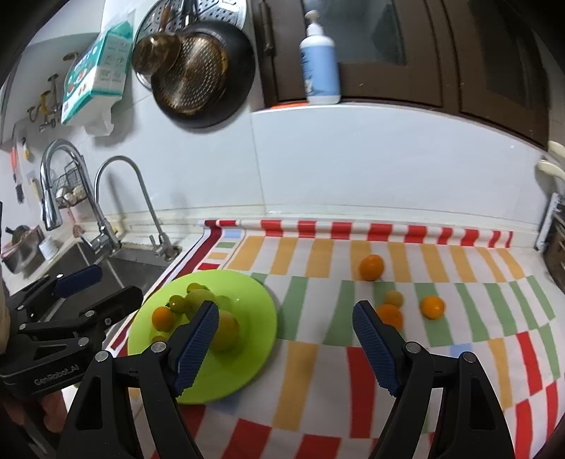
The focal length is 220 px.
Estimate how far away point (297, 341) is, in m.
0.24
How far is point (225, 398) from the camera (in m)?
0.19
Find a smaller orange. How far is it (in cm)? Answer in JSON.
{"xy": [432, 306], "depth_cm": 22.7}
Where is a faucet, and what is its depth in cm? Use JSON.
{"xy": [165, 249], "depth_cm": 43.4}
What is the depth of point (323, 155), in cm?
35.3
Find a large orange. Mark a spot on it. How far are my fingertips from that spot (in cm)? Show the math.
Where the fingertips would meet: at (287, 302), depth: about 12.9 cm
Large orange: at (371, 267), depth: about 29.7 cm
Forward = object depth - fingertip depth = 29.7 - 12.9 = 16.8 cm
Right of the fingertips: about 12.3 cm
Down from the fingertips: about -0.2 cm
Straight-line distance = sqrt(forward^2 + right^2 + down^2) = sqrt(16.8^2 + 12.3^2 + (-0.2)^2) = 20.8 cm
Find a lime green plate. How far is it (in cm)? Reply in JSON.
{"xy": [224, 371], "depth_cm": 20.4}
